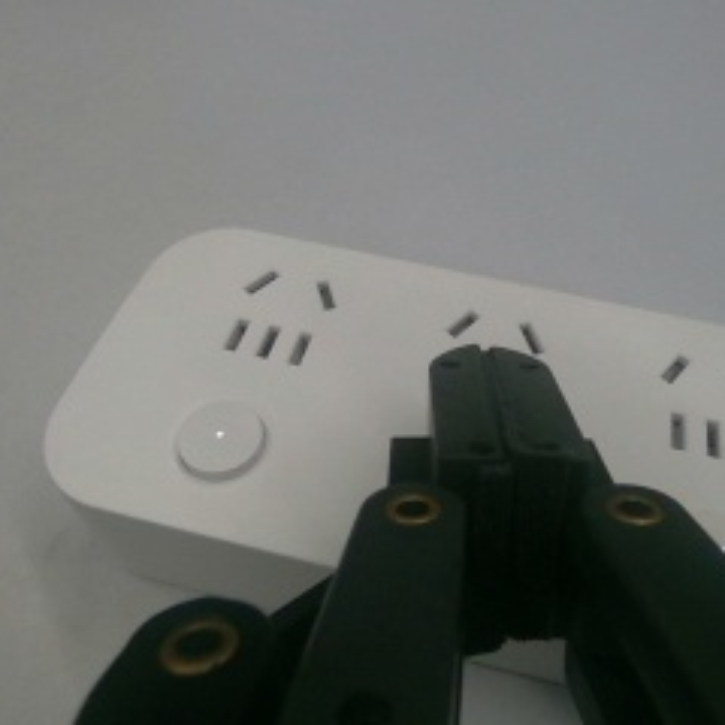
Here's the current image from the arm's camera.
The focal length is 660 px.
In the camera image, which one lacks the other on its left side: the round white button at (222, 442) or the power strip?
The round white button

If you trim the photo inward from its right edge, which gets cut off first, the round white button at (222, 442) or the power strip?
The power strip

